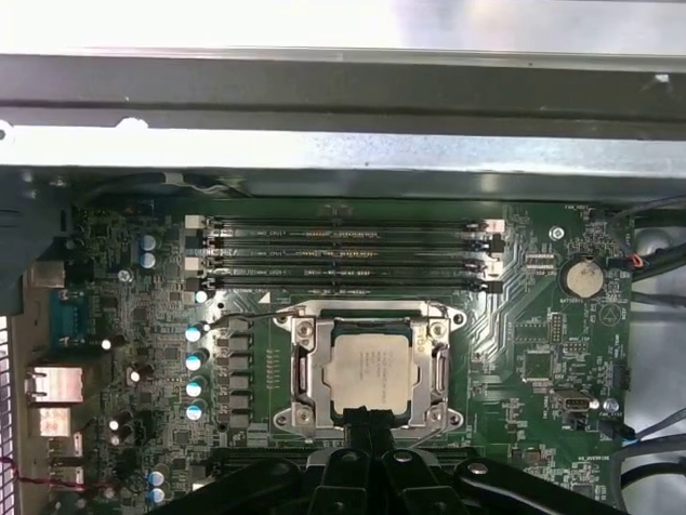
### Of the spot at <463, 78> and the spot at <141, 262>, is the latter farther from the camera?
Yep

### what is distance of the spot at <93, 339> to the camera
(in centimeters)
It's about 22.6 cm away.

### In this picture, how far from the camera is the spot at <460, 173>, in centimeters?
The spot at <460, 173> sits about 8.1 cm away.

### Depth estimate for the spot at <355, 39>, please. (in centimeters)
Close to 24.8 cm.

### distance camera the spot at <65, 162>
(in centimeters)
7.6 cm from the camera.

### Checking: how far is the spot at <90, 346> from my camera right now, in centimeters?
22.4 cm, roughly.

